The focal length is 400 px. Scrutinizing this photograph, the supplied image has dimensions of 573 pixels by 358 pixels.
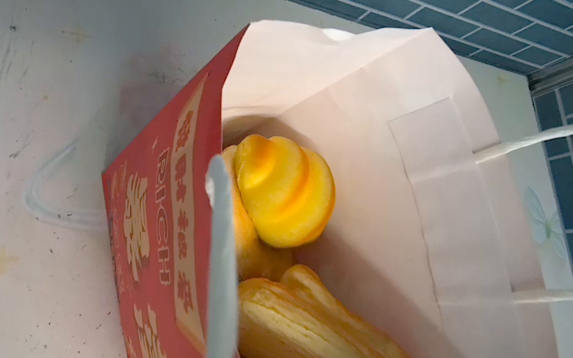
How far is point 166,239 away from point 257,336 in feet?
0.287

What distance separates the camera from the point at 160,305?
193 millimetres

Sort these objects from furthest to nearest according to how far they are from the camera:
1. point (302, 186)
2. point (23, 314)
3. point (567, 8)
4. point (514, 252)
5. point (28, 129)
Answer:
point (567, 8)
point (28, 129)
point (23, 314)
point (302, 186)
point (514, 252)

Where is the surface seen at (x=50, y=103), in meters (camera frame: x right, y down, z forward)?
(-0.227, -0.067, 0.349)

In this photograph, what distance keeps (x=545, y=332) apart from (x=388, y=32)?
0.145 m

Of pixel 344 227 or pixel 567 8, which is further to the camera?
pixel 567 8

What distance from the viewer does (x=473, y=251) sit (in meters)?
0.232

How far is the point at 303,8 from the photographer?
1.812 ft

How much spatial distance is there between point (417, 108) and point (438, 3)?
0.475 m

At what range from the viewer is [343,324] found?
25.2 centimetres

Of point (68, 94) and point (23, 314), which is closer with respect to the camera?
point (23, 314)

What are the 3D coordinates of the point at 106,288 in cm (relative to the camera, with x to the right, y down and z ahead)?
(-16.4, 9.3, 35.0)

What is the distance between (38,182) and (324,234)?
0.827 feet

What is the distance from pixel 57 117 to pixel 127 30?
0.397 ft

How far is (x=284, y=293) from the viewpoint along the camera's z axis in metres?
0.239

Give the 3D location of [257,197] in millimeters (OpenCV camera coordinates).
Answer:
(-21, 11, 255)

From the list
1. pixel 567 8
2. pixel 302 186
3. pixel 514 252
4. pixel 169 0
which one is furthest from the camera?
pixel 567 8

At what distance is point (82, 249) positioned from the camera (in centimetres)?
34.3

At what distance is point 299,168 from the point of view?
0.846 feet

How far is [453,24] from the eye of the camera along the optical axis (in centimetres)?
69.2

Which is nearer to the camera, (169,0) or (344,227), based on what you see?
(344,227)

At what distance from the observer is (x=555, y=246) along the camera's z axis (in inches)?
30.12

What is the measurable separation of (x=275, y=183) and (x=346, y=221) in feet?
0.195
